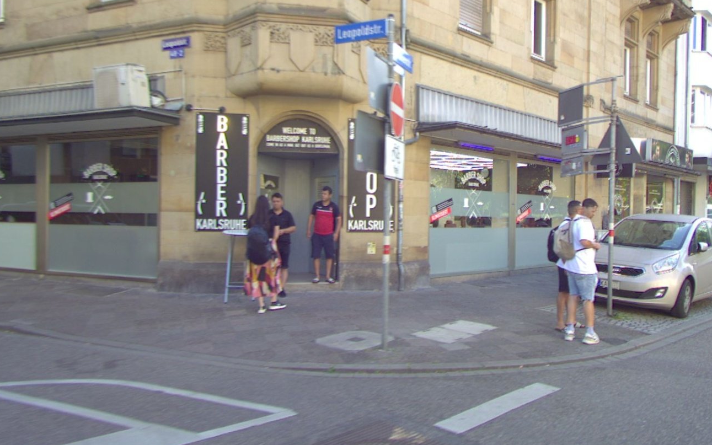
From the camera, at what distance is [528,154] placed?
511 inches

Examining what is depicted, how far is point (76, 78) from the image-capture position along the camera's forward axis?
10.8m

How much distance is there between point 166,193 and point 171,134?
1.00 metres

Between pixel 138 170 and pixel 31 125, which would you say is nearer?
pixel 31 125

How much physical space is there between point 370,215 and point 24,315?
5.56 m

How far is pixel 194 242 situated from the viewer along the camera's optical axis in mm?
9641

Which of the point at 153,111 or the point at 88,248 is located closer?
the point at 153,111

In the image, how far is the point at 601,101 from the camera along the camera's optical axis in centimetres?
1511

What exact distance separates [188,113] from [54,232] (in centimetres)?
396

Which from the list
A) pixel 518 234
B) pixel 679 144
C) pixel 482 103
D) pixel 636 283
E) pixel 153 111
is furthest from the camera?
pixel 679 144

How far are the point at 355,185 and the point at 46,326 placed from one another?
17.0ft

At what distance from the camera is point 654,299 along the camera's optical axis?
27.2ft

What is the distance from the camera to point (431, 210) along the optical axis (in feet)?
35.1

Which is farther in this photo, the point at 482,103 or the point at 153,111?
the point at 482,103

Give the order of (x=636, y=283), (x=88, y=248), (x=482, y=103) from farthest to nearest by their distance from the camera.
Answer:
(x=482, y=103) → (x=88, y=248) → (x=636, y=283)

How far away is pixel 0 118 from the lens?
33.4 ft

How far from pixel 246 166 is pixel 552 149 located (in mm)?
7290

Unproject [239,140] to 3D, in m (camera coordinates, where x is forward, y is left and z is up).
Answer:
(9.68, 2.03, 1.38)

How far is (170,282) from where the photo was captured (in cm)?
977

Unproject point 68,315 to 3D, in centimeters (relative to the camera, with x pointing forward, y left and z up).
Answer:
(814, 414, -129)

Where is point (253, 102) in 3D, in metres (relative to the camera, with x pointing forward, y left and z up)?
(9.72, 1.79, 2.02)

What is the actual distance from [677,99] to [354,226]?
1566 centimetres

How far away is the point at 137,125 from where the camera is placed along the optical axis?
10099mm
